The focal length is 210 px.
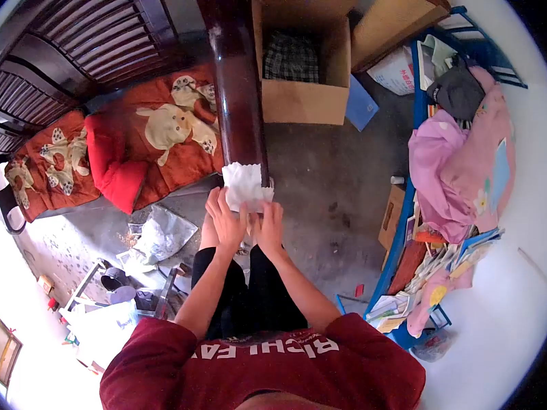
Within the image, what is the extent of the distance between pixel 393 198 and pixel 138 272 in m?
1.83

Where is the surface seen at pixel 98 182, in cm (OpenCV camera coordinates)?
(-62.1, -8.0, 55.3)

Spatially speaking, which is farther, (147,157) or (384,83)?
(384,83)

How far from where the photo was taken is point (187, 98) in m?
0.59

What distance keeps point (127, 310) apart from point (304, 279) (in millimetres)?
950

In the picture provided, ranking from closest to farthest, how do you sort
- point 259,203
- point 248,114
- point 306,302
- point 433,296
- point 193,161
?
1. point 306,302
2. point 248,114
3. point 259,203
4. point 193,161
5. point 433,296

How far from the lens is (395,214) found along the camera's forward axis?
4.098 feet

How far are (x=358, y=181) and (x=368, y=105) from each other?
1.515ft

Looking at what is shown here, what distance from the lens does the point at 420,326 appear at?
809mm

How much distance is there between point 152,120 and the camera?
23.51 inches

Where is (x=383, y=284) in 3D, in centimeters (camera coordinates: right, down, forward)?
(58.8, 42.0, 94.5)

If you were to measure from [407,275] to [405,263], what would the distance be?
10.4 cm

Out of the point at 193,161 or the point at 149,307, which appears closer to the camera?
the point at 193,161

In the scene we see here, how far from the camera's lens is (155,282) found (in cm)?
131.0

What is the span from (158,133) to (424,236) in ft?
3.71

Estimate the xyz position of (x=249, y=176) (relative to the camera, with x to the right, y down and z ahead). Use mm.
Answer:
(-64, -76, 544)

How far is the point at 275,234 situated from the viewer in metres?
0.55

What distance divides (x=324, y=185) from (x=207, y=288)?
946 millimetres

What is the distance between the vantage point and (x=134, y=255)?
1062 millimetres

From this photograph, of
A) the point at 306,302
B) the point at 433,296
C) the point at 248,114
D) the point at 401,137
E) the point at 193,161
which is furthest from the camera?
the point at 401,137

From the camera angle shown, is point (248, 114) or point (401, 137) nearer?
point (248, 114)

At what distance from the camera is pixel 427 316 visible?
2.587ft

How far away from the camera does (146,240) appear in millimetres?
1044
